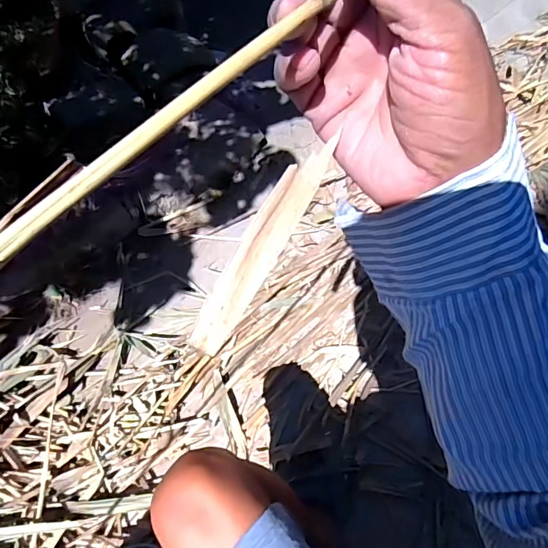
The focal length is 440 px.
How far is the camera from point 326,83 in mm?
217

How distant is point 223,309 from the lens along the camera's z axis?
0.19 meters

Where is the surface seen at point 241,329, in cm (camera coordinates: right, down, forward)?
(-7.8, 13.1, 105.1)

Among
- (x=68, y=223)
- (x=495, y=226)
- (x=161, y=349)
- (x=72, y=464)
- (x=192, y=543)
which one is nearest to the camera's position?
(x=495, y=226)

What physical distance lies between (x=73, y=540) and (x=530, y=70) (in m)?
2.03

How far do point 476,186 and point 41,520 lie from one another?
93.5 cm

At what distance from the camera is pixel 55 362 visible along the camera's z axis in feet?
3.52

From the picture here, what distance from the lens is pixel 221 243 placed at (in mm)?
1282

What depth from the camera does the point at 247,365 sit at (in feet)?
3.30

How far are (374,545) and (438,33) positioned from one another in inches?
33.22

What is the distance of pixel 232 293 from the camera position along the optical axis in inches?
7.64

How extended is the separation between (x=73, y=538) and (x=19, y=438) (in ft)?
0.77

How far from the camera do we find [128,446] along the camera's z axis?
0.91m

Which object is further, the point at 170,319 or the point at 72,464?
the point at 170,319

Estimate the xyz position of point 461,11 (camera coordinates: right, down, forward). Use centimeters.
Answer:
(7.0, -9.7, 16.4)

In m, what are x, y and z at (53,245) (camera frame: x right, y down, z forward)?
(-0.585, -0.075, 1.174)

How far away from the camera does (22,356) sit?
3.455 feet

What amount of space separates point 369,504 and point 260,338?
41.4 cm

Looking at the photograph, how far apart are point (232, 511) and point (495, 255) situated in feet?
1.14

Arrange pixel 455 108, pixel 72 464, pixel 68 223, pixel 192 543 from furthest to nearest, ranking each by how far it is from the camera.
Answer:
pixel 68 223, pixel 72 464, pixel 192 543, pixel 455 108

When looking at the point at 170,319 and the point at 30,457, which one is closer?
the point at 30,457

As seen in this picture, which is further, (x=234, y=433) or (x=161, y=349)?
(x=161, y=349)

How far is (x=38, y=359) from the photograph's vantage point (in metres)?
1.07
